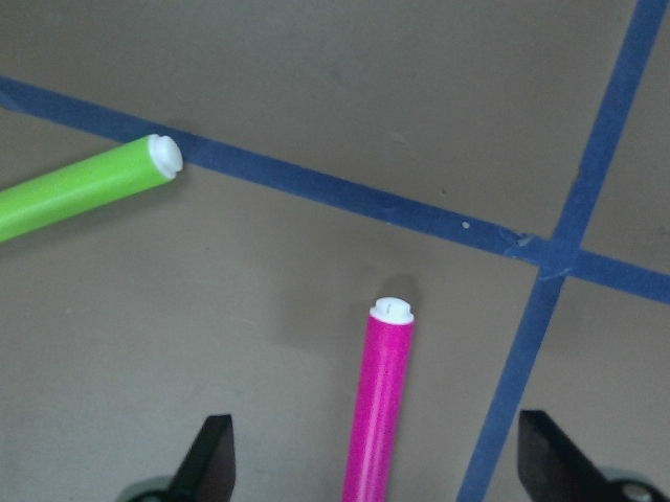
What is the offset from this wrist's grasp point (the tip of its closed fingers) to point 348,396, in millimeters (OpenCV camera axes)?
(-8, -5, 17)

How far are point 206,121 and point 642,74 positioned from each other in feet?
0.475

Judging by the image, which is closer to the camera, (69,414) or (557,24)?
(557,24)

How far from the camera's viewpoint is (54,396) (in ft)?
0.591

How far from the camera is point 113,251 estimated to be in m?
0.172

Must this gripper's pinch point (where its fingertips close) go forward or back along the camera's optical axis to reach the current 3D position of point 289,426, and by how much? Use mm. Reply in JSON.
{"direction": "forward", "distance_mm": 19}

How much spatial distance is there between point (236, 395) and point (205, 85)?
0.110 metres

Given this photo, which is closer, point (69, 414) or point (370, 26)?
point (370, 26)

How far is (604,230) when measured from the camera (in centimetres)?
16.6

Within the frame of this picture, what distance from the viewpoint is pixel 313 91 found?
0.532 ft

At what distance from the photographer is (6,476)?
0.185 m

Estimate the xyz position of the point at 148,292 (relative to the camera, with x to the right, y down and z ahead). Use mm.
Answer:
(-67, 15, 173)

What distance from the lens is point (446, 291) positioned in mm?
170

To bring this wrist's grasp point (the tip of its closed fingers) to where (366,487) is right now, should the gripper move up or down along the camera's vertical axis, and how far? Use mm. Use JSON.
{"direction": "down", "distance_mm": 25}

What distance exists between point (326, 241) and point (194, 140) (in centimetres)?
5.6

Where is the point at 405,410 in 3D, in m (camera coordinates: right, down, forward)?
(0.025, 0.058, 0.177)

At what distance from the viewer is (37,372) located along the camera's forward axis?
179 millimetres

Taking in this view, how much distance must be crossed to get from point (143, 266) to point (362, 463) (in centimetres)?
10.3

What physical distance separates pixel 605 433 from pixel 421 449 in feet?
0.220

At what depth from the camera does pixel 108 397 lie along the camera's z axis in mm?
180

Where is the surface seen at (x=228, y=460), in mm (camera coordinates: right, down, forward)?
(-32, 61, 142)

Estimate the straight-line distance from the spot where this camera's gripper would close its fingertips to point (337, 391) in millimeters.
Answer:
21

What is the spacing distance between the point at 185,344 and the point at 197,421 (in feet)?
0.098

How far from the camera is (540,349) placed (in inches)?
6.79
